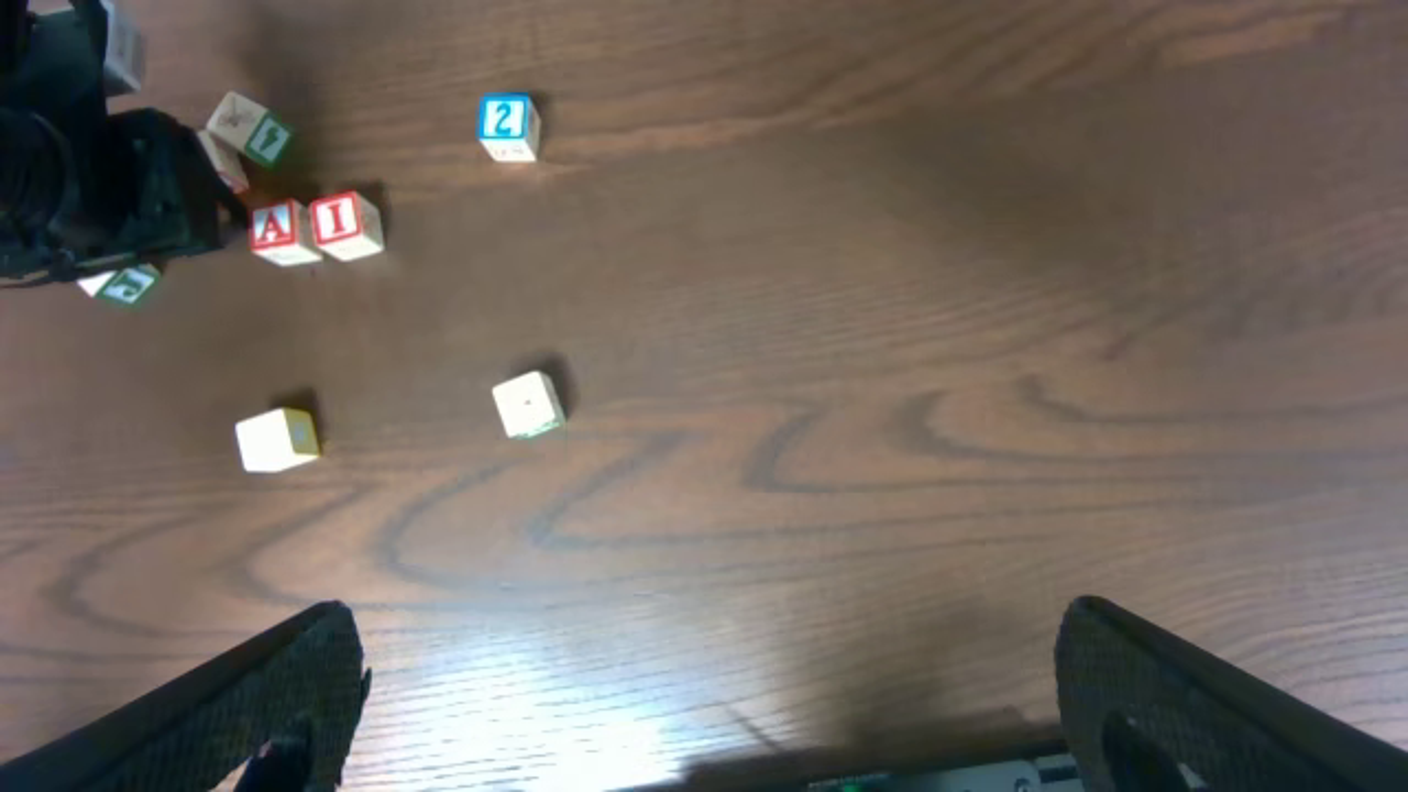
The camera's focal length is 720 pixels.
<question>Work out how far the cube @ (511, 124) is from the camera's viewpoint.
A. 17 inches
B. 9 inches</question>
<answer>A</answer>
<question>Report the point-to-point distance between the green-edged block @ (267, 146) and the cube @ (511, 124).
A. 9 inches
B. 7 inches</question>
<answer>B</answer>
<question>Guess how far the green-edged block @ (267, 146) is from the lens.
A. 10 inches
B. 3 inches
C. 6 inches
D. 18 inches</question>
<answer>D</answer>
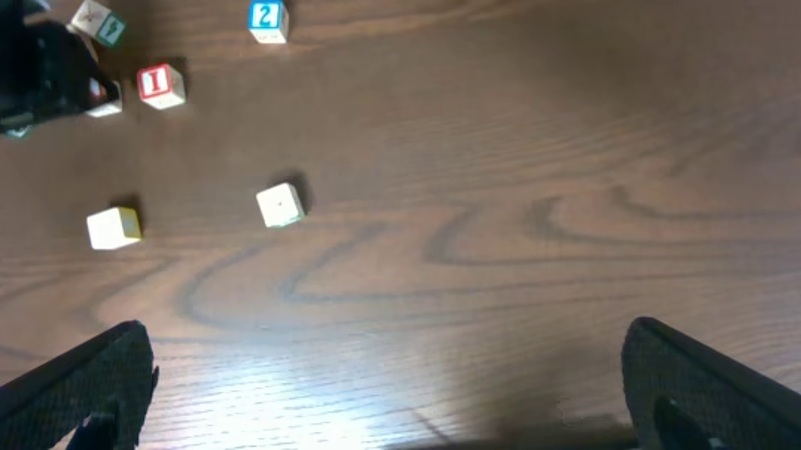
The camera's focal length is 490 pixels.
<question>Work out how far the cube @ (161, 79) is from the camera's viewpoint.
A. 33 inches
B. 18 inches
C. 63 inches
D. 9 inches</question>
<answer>B</answer>
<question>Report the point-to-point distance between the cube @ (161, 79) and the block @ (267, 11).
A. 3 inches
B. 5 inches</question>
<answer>B</answer>
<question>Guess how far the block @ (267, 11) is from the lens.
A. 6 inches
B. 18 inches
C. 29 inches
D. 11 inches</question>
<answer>B</answer>
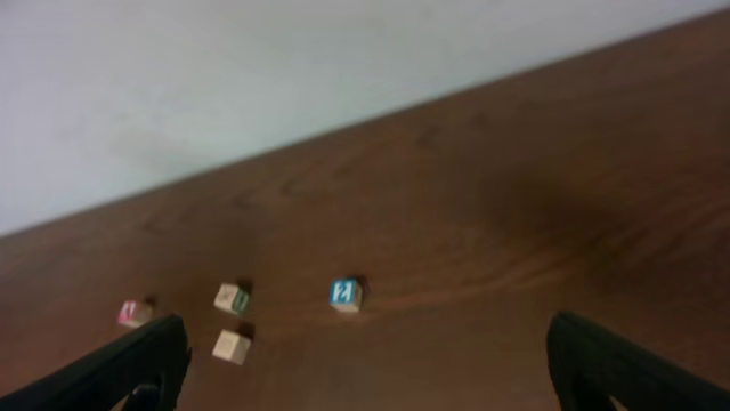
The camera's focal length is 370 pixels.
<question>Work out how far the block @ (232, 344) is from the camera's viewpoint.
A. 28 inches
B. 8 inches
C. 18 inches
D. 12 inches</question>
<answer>C</answer>
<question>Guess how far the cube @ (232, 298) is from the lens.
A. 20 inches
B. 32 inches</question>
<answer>A</answer>
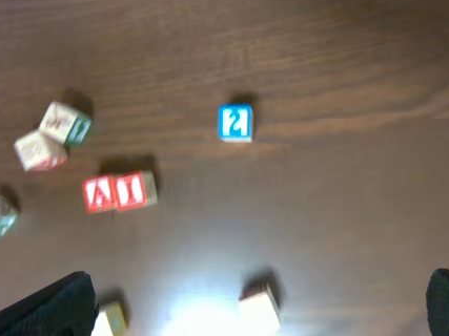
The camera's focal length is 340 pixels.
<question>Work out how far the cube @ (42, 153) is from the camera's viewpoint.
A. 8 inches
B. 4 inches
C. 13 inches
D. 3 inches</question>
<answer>C</answer>
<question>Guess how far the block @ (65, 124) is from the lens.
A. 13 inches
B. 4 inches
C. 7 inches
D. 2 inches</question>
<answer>A</answer>
